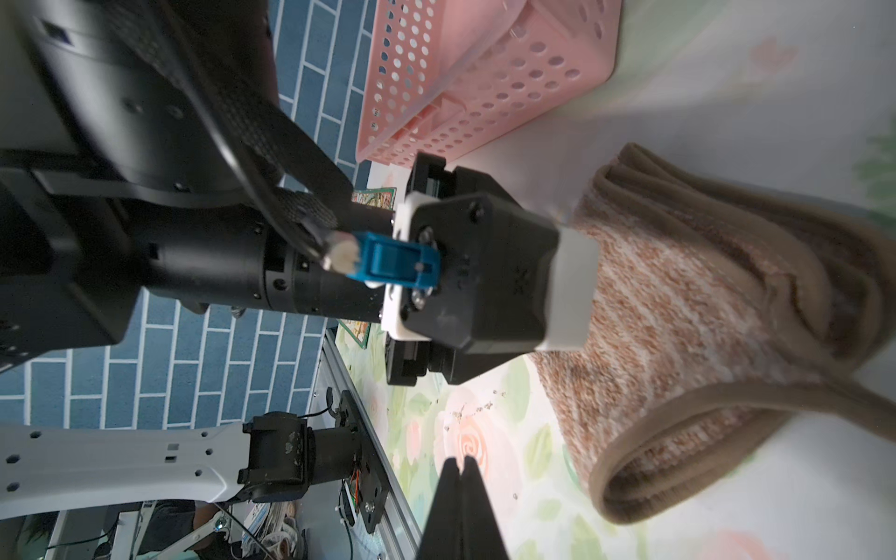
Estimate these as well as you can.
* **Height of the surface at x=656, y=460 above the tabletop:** 1.7 cm.
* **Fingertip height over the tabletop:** 11.2 cm.
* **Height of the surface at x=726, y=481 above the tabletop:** 0.0 cm.
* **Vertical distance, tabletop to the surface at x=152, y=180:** 19.7 cm.
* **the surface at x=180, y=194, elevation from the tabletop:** 19.0 cm.
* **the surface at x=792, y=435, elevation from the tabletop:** 0.0 cm.
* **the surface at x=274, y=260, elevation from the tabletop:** 15.9 cm.
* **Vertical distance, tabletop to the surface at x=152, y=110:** 19.7 cm.
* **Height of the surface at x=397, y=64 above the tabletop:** 5.2 cm.
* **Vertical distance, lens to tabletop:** 17.3 cm.
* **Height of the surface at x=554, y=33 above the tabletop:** 5.8 cm.
